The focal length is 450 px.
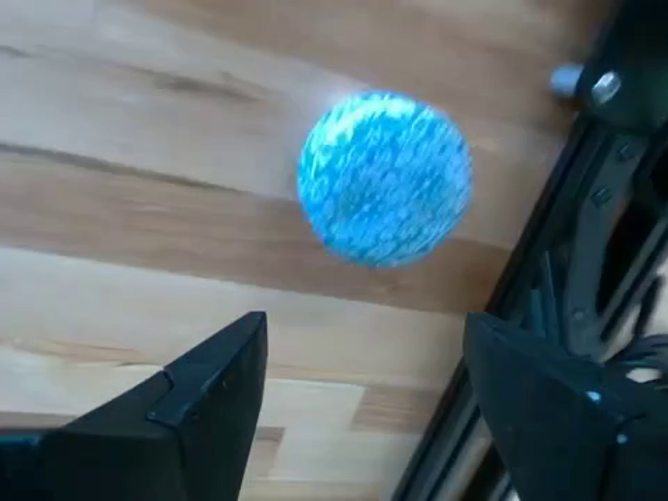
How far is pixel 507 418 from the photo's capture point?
8.6 cm

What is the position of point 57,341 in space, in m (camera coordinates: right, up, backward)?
(-0.127, -0.042, -0.204)

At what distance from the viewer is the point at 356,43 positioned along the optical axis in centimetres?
17.6

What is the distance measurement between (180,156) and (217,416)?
13.5 centimetres

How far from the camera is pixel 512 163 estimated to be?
0.701ft

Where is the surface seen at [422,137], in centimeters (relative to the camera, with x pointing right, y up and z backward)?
(3.0, 3.9, -15.5)

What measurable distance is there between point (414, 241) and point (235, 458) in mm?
110

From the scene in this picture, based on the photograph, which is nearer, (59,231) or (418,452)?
(59,231)

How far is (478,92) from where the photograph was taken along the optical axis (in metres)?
0.20

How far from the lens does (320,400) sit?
0.834ft

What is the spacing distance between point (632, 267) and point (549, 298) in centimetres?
5.4

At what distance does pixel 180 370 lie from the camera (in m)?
0.07

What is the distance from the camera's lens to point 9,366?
0.20m

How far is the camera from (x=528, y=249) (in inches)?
9.01

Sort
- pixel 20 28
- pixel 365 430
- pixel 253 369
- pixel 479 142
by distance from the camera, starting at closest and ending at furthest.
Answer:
1. pixel 253 369
2. pixel 20 28
3. pixel 479 142
4. pixel 365 430

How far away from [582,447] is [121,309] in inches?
7.56

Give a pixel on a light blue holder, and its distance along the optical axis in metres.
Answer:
(384, 177), 0.157 metres

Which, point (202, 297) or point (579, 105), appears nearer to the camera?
point (579, 105)
